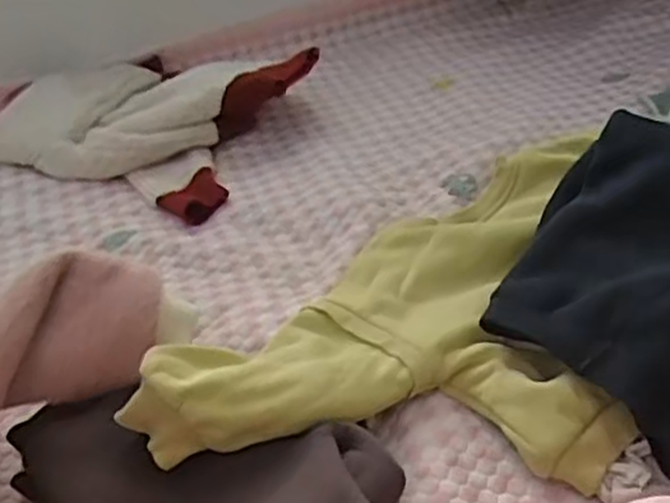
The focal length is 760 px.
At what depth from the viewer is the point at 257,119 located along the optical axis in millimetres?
1006

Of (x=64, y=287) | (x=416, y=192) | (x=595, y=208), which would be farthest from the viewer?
(x=416, y=192)

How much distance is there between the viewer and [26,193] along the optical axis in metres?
0.96

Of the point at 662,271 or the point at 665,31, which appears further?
the point at 665,31

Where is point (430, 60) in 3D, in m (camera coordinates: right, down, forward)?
(0.144, -0.288, 1.145)

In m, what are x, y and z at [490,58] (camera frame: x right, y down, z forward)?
(0.235, -0.292, 1.142)

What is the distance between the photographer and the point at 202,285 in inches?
30.50

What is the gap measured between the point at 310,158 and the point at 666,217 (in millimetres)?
440

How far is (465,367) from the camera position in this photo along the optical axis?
0.61 m

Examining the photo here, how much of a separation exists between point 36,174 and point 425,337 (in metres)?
0.61

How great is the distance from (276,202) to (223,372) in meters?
0.37

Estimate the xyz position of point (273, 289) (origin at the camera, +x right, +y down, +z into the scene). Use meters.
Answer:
(-0.061, 0.038, 0.772)

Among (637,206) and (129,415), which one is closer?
(129,415)

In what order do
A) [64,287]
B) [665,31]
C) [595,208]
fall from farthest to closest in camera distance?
1. [665,31]
2. [595,208]
3. [64,287]

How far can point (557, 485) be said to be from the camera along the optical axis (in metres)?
0.54

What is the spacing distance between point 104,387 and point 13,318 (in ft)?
0.27

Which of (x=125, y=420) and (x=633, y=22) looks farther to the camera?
(x=633, y=22)

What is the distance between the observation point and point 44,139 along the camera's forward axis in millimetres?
1016

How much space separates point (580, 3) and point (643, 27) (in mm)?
130

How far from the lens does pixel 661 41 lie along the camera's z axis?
1.18 m

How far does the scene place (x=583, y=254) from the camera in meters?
0.64

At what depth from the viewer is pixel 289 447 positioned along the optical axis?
53.1 centimetres

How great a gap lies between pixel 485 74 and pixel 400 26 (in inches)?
8.26
